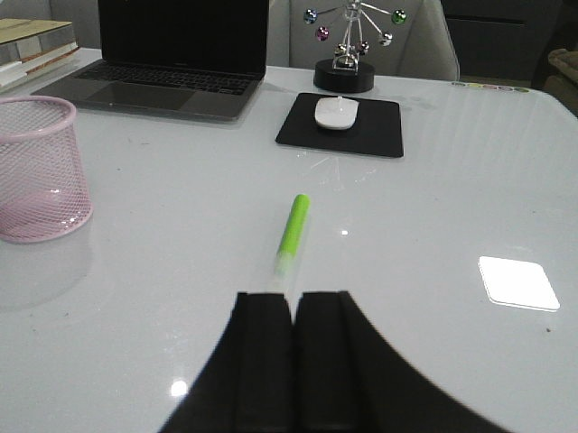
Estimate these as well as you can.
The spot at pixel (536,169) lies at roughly 54.4 cm from the camera.
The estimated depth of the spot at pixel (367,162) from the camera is 53.7 cm.
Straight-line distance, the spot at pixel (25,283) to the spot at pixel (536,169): 55.0 cm.
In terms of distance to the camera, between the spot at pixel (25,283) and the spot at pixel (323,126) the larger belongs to the spot at pixel (323,126).
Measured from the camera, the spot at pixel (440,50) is 88.3 cm away.
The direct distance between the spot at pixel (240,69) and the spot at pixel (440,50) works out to 40.3 cm.
